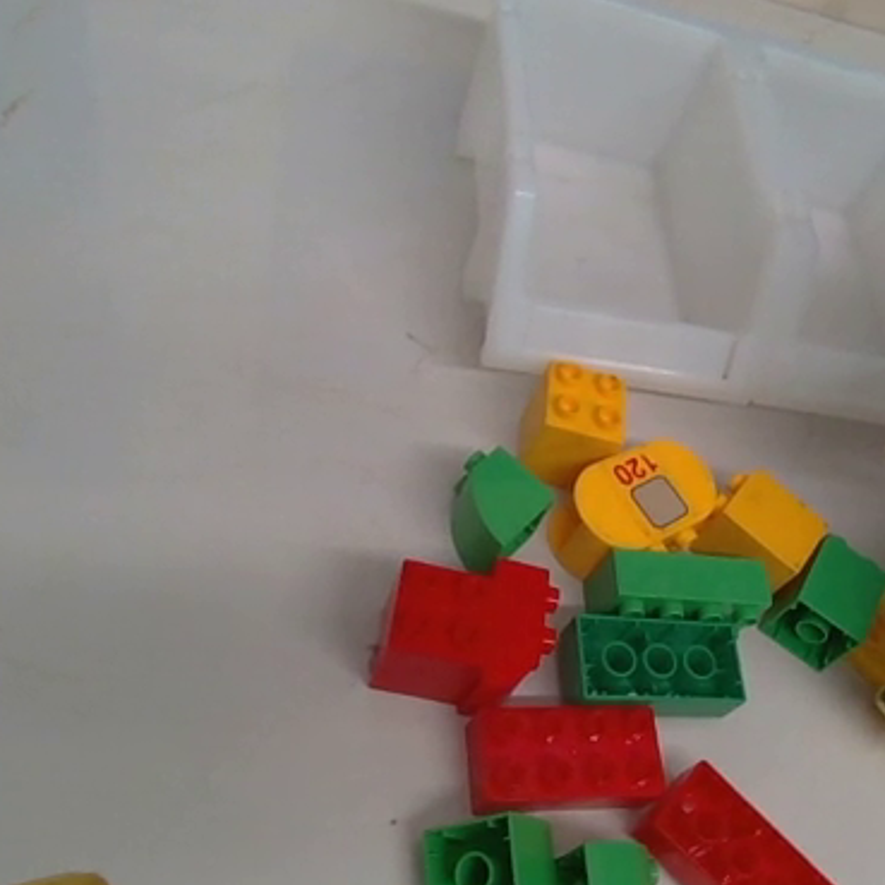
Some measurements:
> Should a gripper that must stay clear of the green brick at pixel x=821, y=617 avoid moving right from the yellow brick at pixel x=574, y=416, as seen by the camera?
Yes
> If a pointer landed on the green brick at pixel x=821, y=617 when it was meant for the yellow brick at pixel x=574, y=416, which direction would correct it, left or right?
Left
